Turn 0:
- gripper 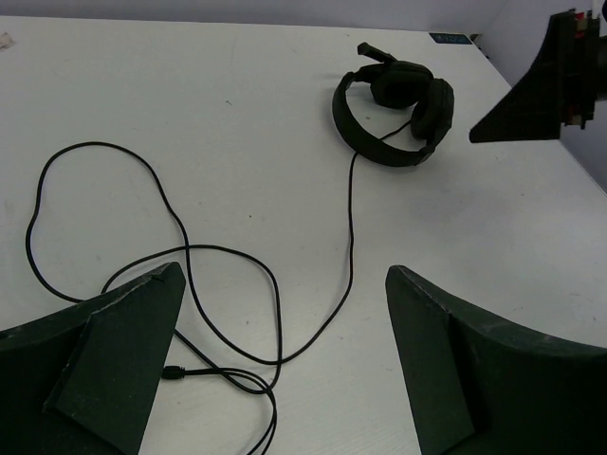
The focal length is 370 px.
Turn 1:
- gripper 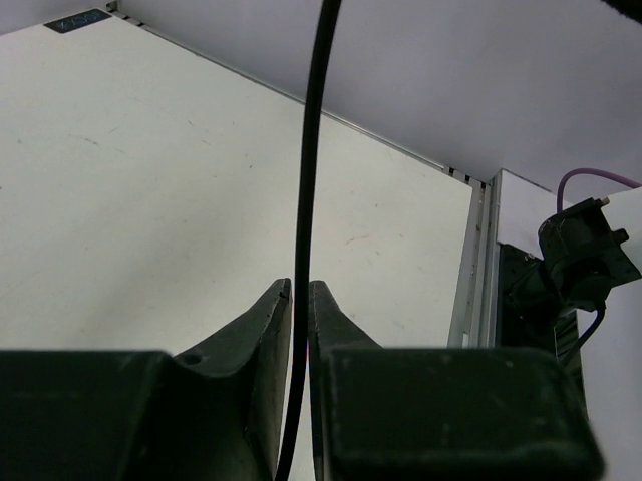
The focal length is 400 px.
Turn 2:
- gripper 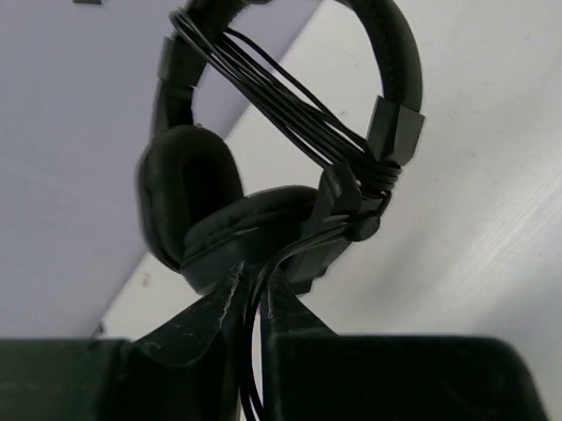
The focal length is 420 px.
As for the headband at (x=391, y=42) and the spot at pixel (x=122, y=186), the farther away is the spot at pixel (x=122, y=186).
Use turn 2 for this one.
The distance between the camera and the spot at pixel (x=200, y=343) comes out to 0.077 m.
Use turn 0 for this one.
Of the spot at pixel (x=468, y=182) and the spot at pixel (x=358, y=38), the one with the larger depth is the spot at pixel (x=358, y=38).
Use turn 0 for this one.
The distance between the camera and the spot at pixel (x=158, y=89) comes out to 0.466 m.
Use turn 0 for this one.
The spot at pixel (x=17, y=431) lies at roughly 0.067 m from the camera.
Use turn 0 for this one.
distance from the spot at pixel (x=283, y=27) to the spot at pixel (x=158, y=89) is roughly 0.264 m
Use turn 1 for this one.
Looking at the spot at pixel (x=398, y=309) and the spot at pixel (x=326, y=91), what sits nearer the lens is the spot at pixel (x=398, y=309).
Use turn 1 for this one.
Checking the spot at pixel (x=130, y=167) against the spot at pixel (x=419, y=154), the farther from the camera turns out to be the spot at pixel (x=419, y=154).
